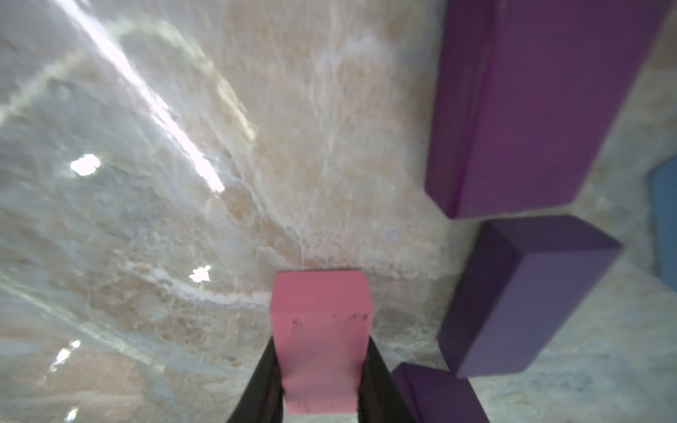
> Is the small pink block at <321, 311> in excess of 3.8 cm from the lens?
yes
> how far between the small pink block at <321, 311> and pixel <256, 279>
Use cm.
2.6 cm
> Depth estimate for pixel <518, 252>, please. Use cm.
6.1 cm
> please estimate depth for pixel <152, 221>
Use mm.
66 mm
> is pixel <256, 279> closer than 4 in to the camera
yes
